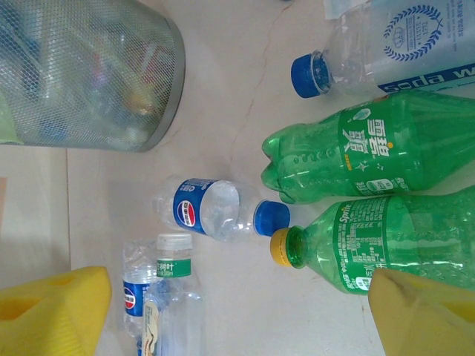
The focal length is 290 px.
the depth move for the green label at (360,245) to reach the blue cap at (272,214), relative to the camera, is farther
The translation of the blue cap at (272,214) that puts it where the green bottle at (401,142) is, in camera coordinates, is 0.058 m to the right, 0.049 m up and 0.085 m back.
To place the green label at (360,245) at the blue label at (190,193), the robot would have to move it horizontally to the left in the image.
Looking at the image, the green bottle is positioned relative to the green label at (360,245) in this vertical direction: up.
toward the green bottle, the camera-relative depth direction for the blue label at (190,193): closer
